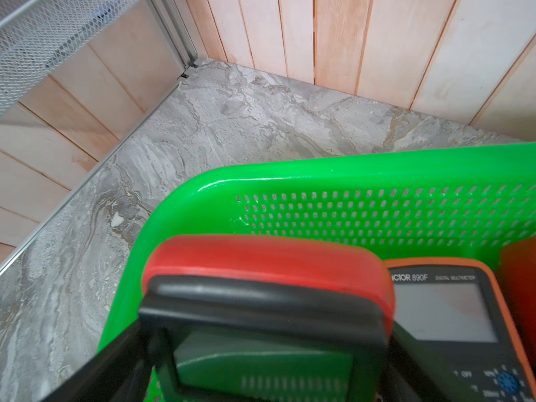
To be level with the orange multimeter at (443, 313), the gripper must still advance 1.3 inches.
The sideways correction needed to align the end effector with the orange multimeter at (443, 313) is 4.3 inches to the right.
